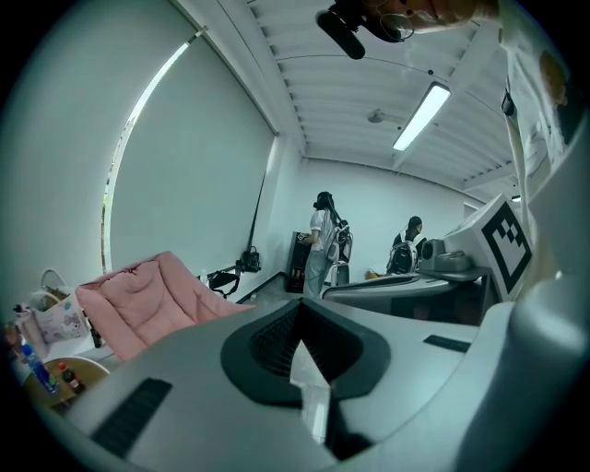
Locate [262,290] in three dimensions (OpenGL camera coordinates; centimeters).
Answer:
(-55.3, -90.7, -212.0)

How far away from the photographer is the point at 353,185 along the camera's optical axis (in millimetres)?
2587

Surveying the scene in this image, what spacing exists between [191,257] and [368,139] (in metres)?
2.921

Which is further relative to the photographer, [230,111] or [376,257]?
[376,257]

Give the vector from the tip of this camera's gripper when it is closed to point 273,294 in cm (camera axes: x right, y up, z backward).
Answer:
(-37.8, -90.0, -198.6)

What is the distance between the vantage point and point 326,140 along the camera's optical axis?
229.0 cm

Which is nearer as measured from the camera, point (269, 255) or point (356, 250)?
point (269, 255)

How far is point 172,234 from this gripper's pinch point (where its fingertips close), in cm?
118.2

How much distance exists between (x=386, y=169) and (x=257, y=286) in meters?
3.278

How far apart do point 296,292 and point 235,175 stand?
198.0 centimetres

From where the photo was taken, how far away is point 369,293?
0.087 m

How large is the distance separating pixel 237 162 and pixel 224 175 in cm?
24.5

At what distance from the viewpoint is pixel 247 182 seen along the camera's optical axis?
163.3cm

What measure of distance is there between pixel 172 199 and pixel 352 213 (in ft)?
8.836

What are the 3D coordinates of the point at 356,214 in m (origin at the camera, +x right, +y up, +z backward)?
(1.167, 0.398, -2.594)

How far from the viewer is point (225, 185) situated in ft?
4.215

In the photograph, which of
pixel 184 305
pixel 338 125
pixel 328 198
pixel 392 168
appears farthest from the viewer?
pixel 392 168

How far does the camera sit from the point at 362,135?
185.6 cm

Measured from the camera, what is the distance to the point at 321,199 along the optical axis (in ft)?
5.228

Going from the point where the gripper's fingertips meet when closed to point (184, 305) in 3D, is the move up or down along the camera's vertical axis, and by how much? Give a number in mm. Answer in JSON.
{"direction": "down", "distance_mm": 350}

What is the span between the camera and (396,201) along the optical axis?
2.409 metres

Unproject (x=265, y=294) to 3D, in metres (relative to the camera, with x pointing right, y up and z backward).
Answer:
(-0.490, -0.932, -2.038)

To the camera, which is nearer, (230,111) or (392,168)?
(230,111)

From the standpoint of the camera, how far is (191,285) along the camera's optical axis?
0.679m

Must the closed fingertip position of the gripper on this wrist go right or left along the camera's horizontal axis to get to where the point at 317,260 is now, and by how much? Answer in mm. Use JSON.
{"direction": "right", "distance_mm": 213}

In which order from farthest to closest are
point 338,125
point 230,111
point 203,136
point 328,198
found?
point 338,125, point 328,198, point 230,111, point 203,136

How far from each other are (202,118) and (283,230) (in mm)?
2103
